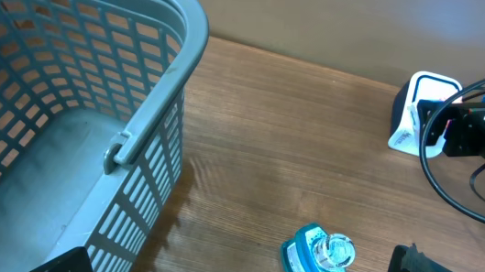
Query: Give me the side offset to the mouthwash bottle, measured from the fingertips. Answer in inches. No need to be exact.
Result: Right by 3 inches.
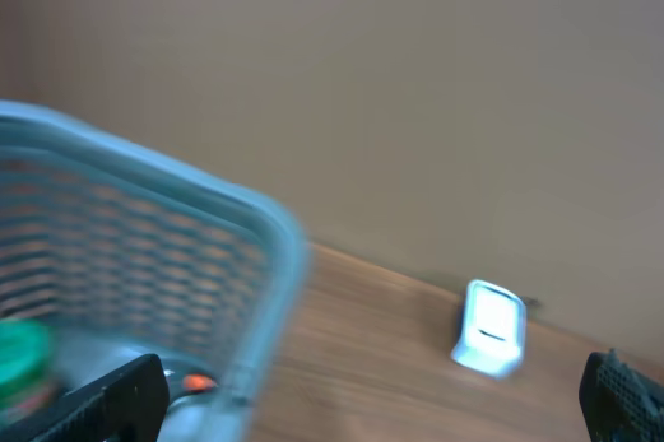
Query: Give me the side offset to the green-lidded jar, measured from the fingertips. Answer in inches. No need to be exact.
Result: Left by 12 inches.
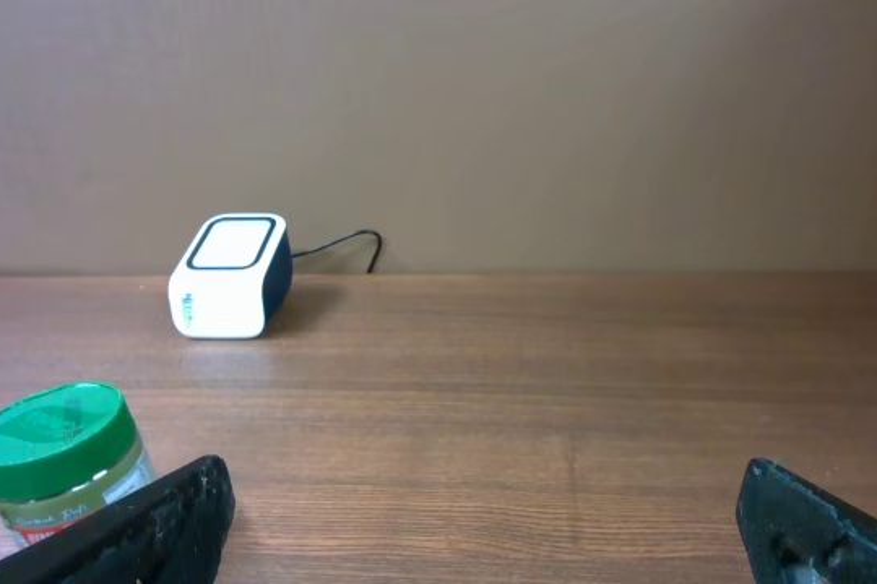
Query: Give me the side offset to the green-lidded jar, measured from the fingertips. Answer in inches. No need to be exact.
Result: Left by 8 inches.
